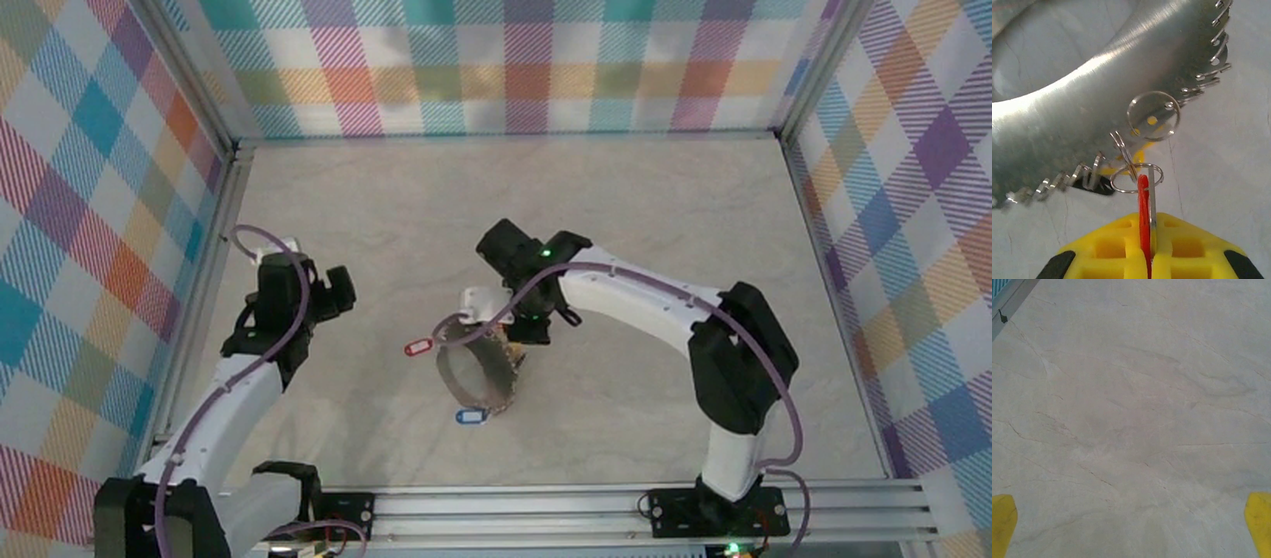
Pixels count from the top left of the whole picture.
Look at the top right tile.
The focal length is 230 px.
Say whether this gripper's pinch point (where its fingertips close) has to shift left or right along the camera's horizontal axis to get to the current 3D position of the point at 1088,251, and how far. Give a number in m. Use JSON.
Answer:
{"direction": "left", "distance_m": 0.019}

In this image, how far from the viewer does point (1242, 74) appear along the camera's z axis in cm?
16.1

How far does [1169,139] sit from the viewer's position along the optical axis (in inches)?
6.62

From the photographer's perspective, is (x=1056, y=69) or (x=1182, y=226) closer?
(x=1182, y=226)

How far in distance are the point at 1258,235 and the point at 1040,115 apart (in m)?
0.205

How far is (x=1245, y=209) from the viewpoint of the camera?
0.189 metres

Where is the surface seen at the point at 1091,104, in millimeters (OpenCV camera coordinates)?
(-24, -21, 141)

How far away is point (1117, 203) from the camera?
17.7 centimetres

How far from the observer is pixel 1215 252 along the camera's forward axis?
6.0 centimetres

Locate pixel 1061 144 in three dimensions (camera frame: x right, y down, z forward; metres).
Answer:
(-0.043, 0.003, 0.143)

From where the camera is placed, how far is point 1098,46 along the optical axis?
0.489 feet

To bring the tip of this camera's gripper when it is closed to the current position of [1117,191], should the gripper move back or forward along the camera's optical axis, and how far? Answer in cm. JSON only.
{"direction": "forward", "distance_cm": 8.1}

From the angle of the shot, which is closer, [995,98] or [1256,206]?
[995,98]

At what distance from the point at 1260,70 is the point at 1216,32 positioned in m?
0.049

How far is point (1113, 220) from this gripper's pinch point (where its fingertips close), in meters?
0.096

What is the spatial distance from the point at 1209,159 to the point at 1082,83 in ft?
0.358

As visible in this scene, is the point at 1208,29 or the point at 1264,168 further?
the point at 1264,168

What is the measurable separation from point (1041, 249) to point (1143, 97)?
14.2 cm

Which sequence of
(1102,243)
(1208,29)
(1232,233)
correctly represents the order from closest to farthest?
(1102,243)
(1208,29)
(1232,233)

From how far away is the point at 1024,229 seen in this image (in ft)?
0.576

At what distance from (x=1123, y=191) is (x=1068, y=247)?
0.107 m

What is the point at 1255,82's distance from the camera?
16.4cm

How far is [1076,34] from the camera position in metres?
0.147

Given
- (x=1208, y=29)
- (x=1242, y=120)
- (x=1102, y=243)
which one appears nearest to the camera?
(x=1102, y=243)

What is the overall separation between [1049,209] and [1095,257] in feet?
0.406

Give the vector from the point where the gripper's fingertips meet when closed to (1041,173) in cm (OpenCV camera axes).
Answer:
(-6.4, -1.4, 5.4)

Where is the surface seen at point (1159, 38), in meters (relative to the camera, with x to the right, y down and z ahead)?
(0.017, -0.061, 0.136)
